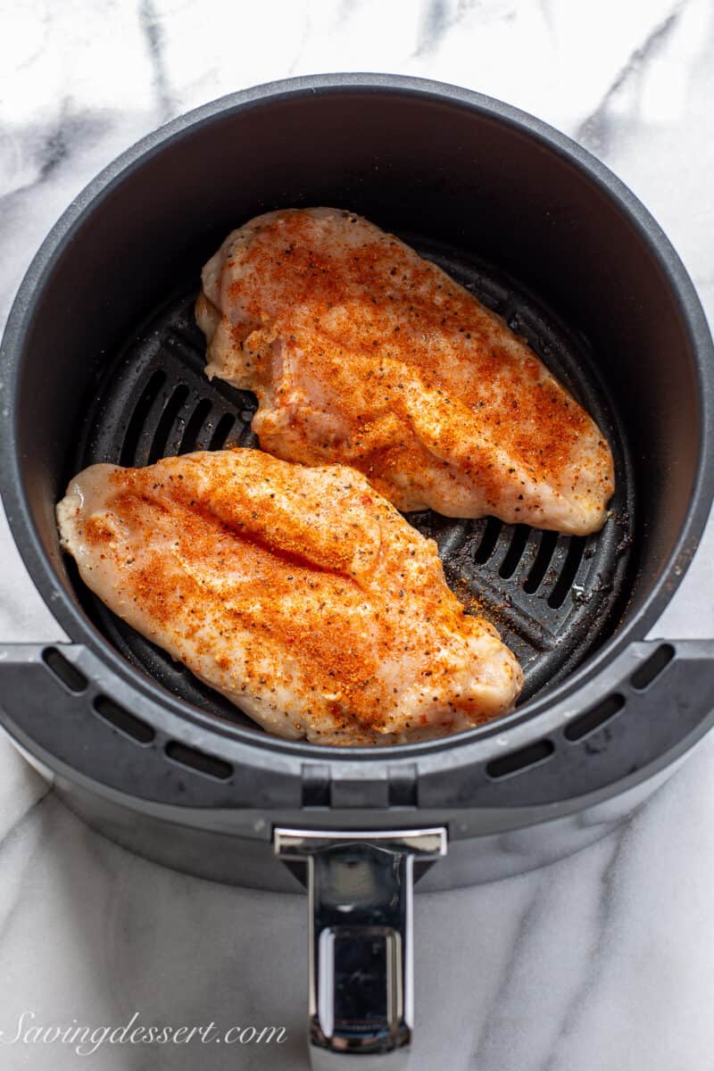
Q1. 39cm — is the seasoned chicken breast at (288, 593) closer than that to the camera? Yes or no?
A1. no

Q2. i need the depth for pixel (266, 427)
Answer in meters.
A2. about 0.644m

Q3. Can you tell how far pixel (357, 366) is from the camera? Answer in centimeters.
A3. about 64.4cm

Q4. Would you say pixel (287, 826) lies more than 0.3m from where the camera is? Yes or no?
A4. yes

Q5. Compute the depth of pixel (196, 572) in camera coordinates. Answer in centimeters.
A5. about 62.0cm

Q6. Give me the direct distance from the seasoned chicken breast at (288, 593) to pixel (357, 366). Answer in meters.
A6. about 0.091m

